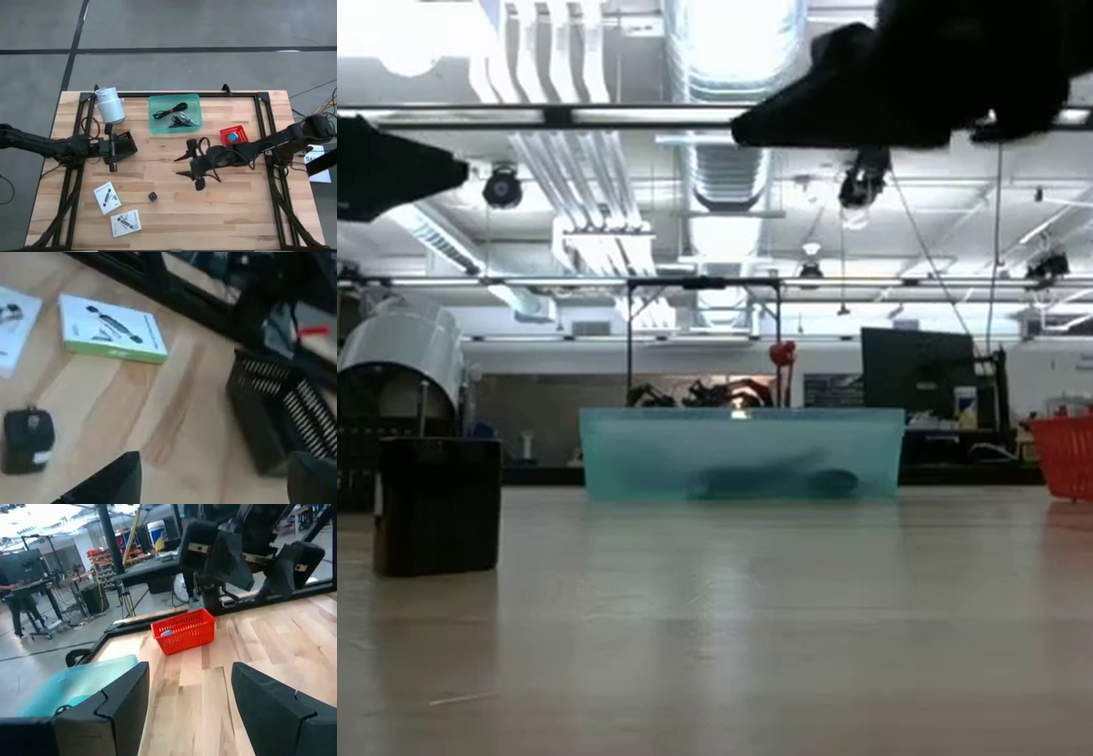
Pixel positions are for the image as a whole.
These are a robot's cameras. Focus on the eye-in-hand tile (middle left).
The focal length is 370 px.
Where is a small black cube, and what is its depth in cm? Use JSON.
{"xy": [31, 442], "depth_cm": 25.0}
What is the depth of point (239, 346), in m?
0.539
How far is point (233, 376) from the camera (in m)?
0.425
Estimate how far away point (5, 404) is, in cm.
30.4
